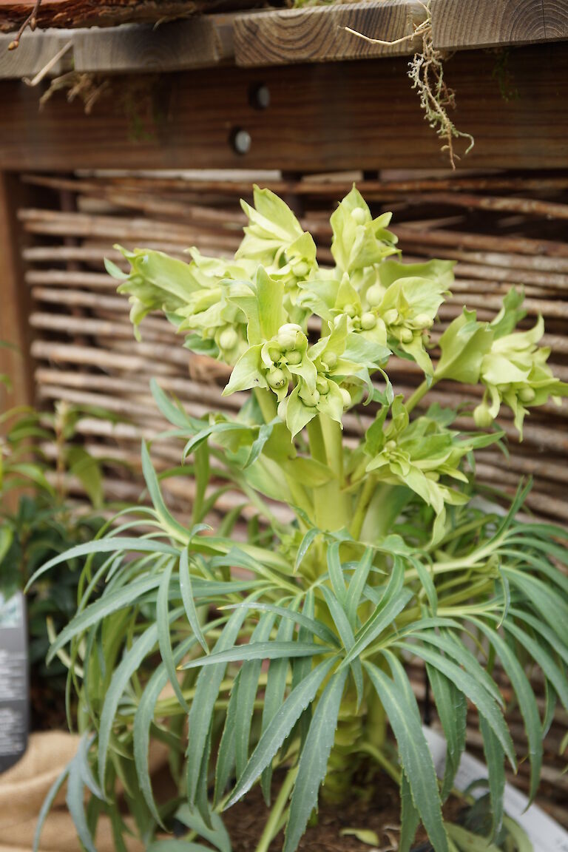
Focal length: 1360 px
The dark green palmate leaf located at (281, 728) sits 85.2 centimeters from the camera.
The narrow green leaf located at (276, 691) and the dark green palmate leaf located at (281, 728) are 3.6 centimeters apart.
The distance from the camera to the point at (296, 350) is 83.3 centimeters.
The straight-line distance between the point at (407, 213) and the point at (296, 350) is 35.6 centimeters.
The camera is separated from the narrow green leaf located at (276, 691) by 88.4 centimeters.
